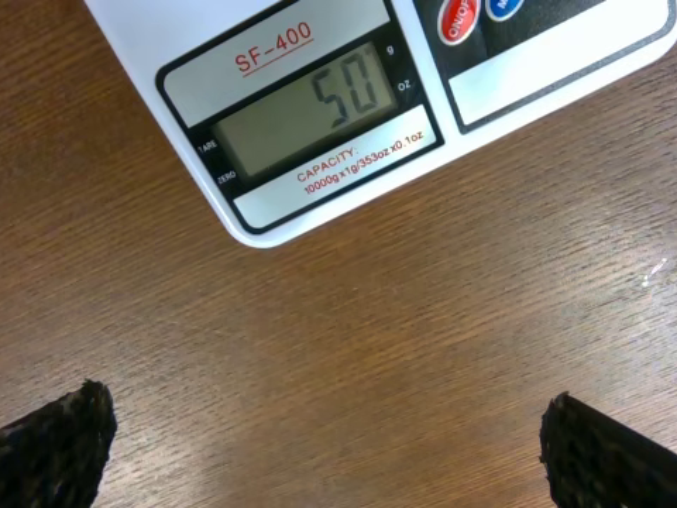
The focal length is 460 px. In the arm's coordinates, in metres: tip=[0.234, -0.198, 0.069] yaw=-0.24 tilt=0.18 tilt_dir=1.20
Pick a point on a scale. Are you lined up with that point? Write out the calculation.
Scale: at (318, 98)
Going straight down, the gripper lands at: (331, 286)
Error right in the picture ≈ -0.004 m
Error up in the picture ≈ 0.066 m
Picture right, in the arm's axes = (cos(yaw), sin(yaw)) = (cos(-0.24), sin(-0.24)) = (0.971, -0.238)
Picture up, in the arm's axes = (-sin(yaw), cos(yaw)) = (0.238, 0.971)
Move = error right × picture right + error up × picture up = -0.004 × (0.971, -0.238) + 0.066 × (0.238, 0.971) = (0.012, 0.065) m
Goal = tip + move = (0.234, -0.198) + (0.012, 0.065) = (0.246, -0.133) m
Length of the move = √(0.012² + 0.065²) = 0.066 m
Lined up (within 0.02 m)? 0.066 ≥ 0.02, so no
